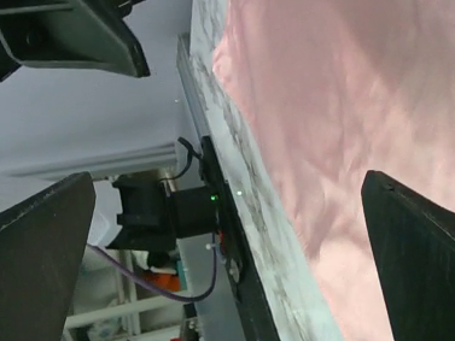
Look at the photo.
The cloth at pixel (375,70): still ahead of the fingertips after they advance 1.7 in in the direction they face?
Yes.
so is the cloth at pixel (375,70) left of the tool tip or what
No.
